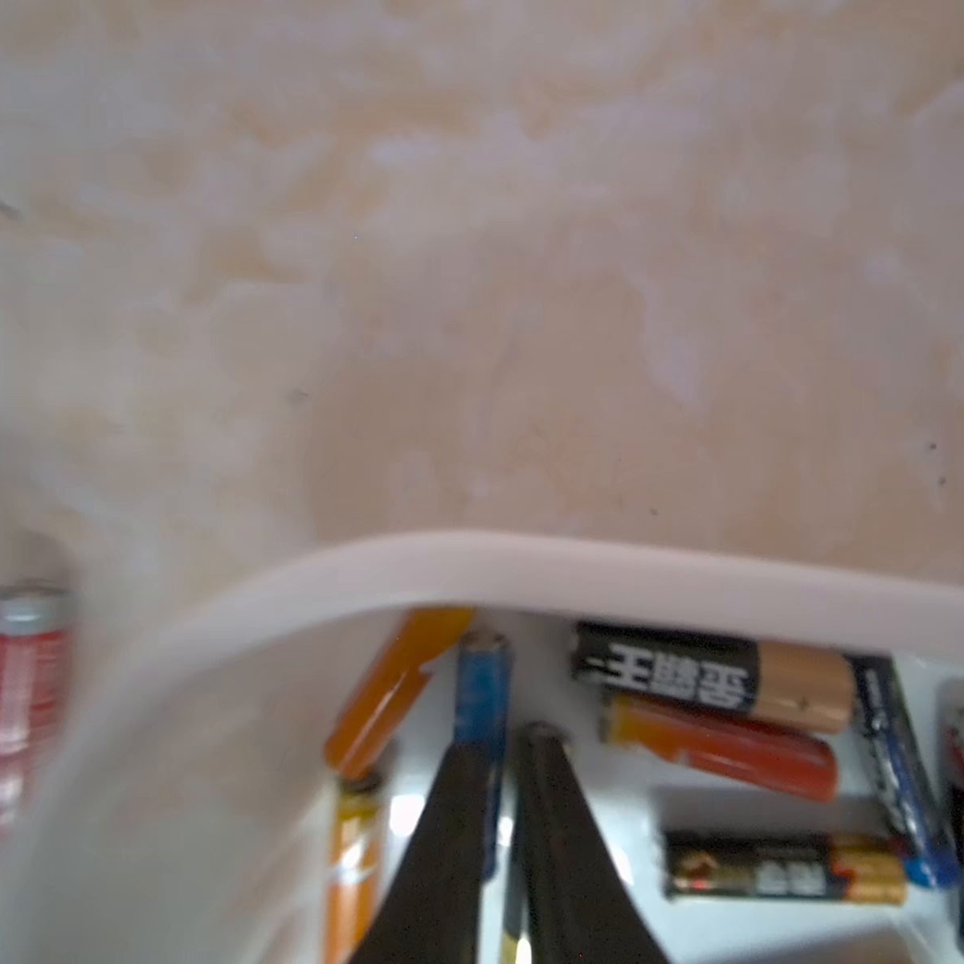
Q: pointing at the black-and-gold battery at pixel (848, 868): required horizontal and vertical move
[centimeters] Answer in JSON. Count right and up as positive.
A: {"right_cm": 6.7, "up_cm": -2.1}
